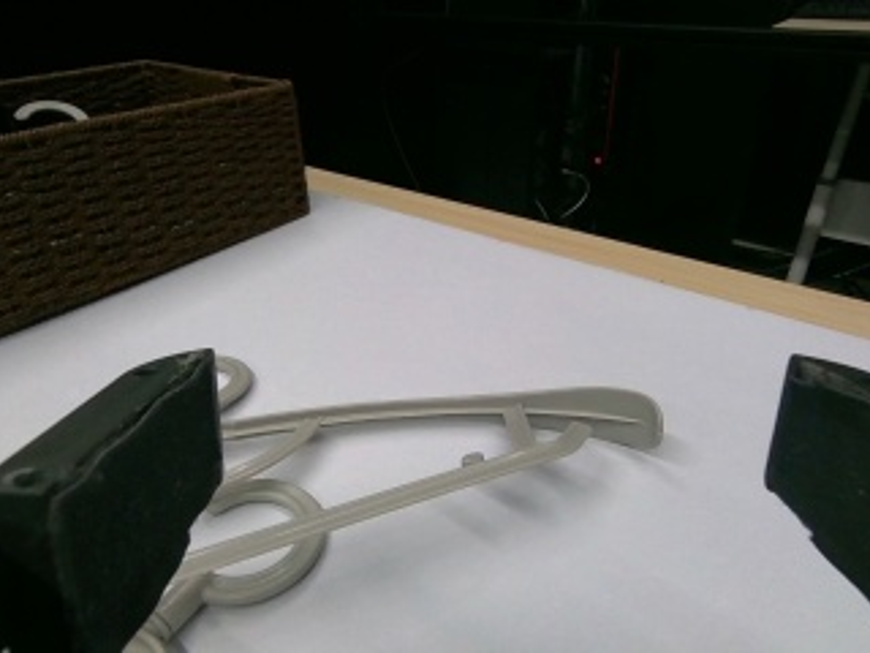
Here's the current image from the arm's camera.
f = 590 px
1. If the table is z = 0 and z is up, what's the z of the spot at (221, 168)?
Its height is 7.1 centimetres.
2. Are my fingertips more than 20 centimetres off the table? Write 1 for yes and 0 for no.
0
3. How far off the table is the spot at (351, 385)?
It's 0.0 centimetres up.
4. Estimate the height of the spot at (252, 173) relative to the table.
Its height is 5.9 centimetres.
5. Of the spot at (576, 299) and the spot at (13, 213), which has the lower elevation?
It's the spot at (576, 299).
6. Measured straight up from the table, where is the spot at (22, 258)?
It's 5.2 centimetres up.
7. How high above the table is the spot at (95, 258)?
Its height is 3.5 centimetres.
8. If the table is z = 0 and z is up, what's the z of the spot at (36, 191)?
It's 9.2 centimetres up.
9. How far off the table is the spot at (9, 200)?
It's 9.0 centimetres up.
